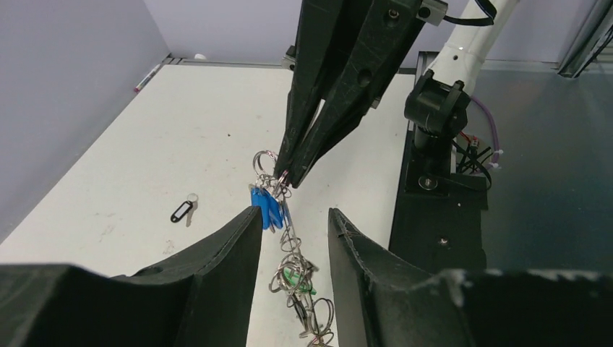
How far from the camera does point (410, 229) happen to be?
48.2 centimetres

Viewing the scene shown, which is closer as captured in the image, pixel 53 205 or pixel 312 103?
pixel 312 103

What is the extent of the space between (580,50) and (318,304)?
688mm

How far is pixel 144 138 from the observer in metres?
0.720

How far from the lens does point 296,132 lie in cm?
19.2

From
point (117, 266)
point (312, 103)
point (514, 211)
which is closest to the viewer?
point (312, 103)

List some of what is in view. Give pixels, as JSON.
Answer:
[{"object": "green tag", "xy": [296, 279]}, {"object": "keyring", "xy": [290, 249]}]

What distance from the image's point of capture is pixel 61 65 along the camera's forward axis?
0.683m

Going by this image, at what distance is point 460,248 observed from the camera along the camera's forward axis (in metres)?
0.450

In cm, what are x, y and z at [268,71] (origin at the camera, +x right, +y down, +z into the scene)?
(-9.3, -27.1, 80.2)

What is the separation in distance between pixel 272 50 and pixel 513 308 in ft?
2.981

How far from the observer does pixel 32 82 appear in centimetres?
63.4

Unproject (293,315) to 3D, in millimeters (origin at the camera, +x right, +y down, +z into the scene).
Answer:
(-15, 191, 432)

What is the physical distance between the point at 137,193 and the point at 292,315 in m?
0.398

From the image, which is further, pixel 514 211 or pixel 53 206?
pixel 53 206

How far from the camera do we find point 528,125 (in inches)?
22.58

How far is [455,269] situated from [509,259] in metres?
0.078

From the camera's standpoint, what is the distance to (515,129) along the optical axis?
572mm
